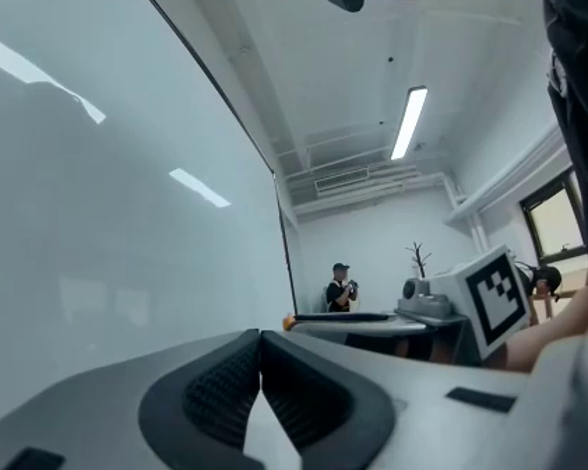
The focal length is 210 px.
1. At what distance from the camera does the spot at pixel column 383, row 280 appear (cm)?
372.5 cm
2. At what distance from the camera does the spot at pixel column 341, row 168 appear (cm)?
382.8 cm
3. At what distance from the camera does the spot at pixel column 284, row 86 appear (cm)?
210.9 cm
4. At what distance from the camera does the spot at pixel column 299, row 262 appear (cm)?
363.3 cm
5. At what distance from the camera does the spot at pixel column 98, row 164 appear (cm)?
10.9 cm
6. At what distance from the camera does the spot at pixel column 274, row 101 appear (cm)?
241.2 cm
